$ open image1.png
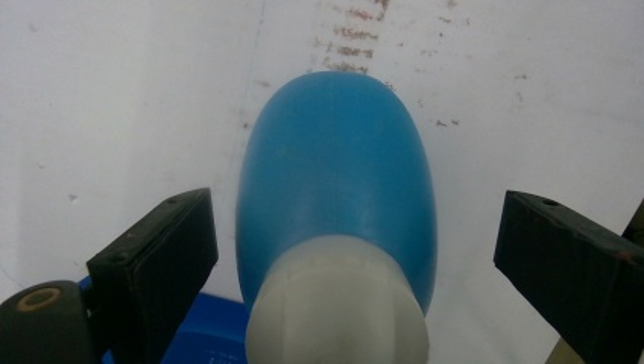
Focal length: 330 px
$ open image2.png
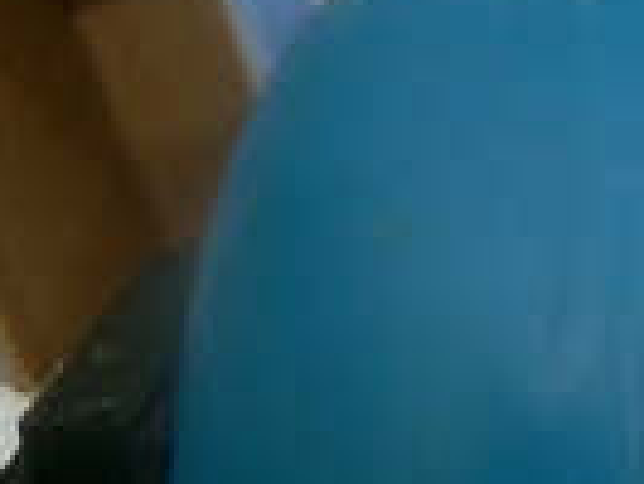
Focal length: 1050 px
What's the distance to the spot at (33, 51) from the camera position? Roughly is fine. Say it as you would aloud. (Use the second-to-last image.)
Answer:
Two hundred twenty-eight millimetres.
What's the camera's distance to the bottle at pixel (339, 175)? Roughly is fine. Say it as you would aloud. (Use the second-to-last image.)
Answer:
Seventy-three millimetres.
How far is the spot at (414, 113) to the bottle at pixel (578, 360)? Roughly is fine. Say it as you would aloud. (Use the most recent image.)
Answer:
Twenty-two millimetres.
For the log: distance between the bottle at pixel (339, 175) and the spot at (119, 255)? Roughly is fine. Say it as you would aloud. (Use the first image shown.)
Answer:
Forty-seven millimetres.
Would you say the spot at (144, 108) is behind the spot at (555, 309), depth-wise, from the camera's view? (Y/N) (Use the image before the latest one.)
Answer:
Y.
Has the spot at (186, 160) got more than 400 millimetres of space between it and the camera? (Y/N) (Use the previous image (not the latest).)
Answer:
N.
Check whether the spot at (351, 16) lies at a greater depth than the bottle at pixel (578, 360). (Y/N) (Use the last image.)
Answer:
Y.
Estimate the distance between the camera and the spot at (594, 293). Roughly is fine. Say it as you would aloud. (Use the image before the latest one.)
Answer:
Sixty-six millimetres.
